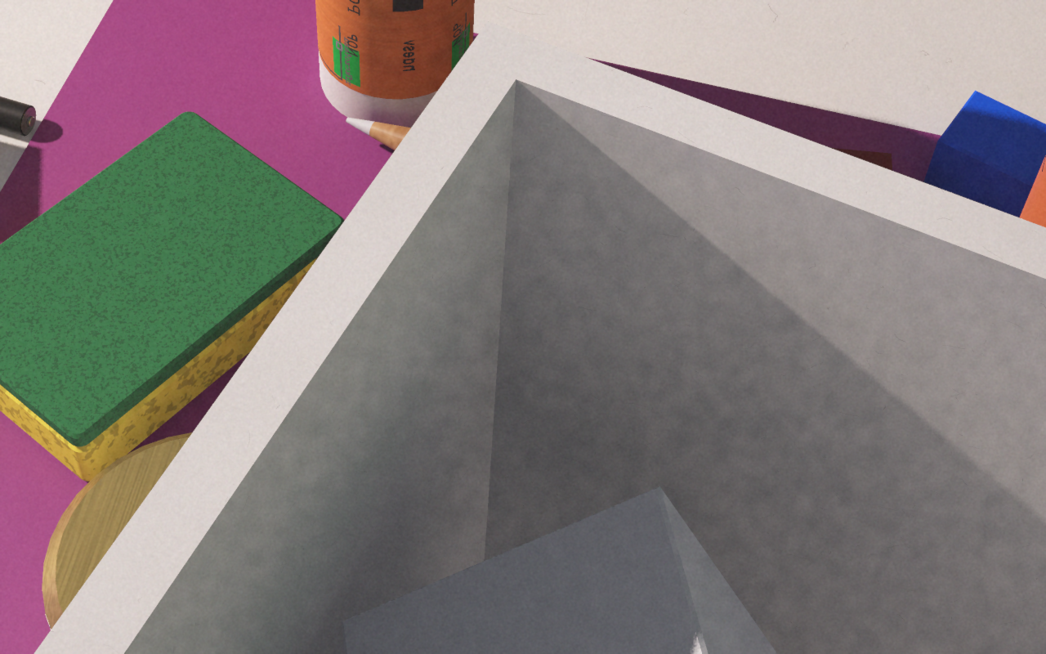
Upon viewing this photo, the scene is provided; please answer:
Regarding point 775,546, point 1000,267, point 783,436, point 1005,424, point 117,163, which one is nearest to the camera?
point 1000,267

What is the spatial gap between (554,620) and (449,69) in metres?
0.32

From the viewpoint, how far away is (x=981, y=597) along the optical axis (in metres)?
0.37

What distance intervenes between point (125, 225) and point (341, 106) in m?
0.10

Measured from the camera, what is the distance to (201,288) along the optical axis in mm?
529

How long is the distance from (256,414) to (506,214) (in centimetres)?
9.0

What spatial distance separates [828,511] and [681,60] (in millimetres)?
297

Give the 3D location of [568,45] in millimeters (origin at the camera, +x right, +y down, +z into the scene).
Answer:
(16, -101, 638)

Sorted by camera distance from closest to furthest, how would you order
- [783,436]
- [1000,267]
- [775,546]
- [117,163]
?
[1000,267] < [783,436] < [775,546] < [117,163]

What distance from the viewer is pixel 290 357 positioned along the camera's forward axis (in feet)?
0.91

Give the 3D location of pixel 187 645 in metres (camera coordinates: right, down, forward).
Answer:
(-0.051, 0.048, 0.269)

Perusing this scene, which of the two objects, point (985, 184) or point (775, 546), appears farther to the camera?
point (985, 184)

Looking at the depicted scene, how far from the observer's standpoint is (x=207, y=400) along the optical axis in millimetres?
536

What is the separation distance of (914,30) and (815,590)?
0.32 m

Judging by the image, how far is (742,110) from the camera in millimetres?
620

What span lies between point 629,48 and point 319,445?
1.227 ft

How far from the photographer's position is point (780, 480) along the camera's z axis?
369 millimetres

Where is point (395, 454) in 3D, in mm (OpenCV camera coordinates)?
(-24, 24, 336)

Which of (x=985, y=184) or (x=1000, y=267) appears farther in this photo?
(x=985, y=184)

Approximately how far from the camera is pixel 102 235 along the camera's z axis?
54.0 centimetres

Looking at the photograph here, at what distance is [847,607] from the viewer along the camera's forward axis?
394mm

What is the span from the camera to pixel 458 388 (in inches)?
14.24
